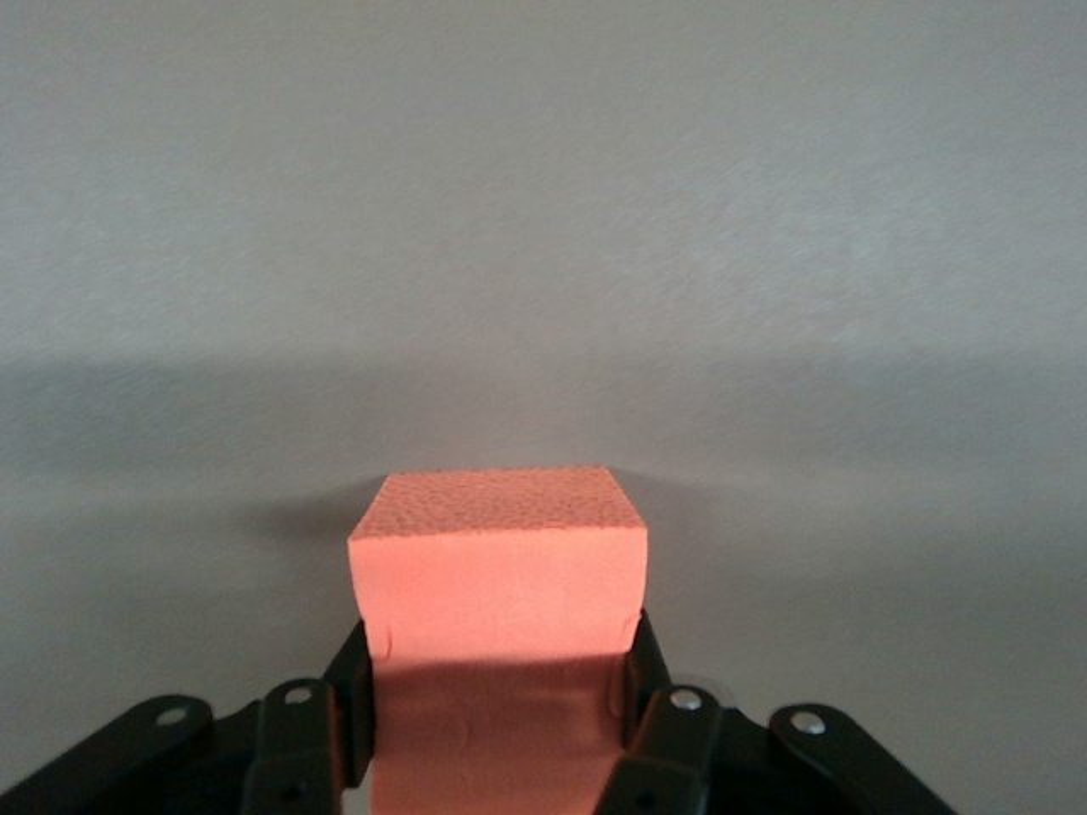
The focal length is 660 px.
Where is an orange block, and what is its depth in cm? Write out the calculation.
Location: (500, 578)
Endpoints: (369, 640), (630, 640)
Size in the image = 630 - 369 = 261 px
Real size ≈ 5.3 cm
Distance from the camera = focal length × real size / size in the image = 660 × 5.3 / 261 = 13.4 cm
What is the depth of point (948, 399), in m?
0.18
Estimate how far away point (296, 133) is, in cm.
16.4
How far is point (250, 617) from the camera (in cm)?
17.9
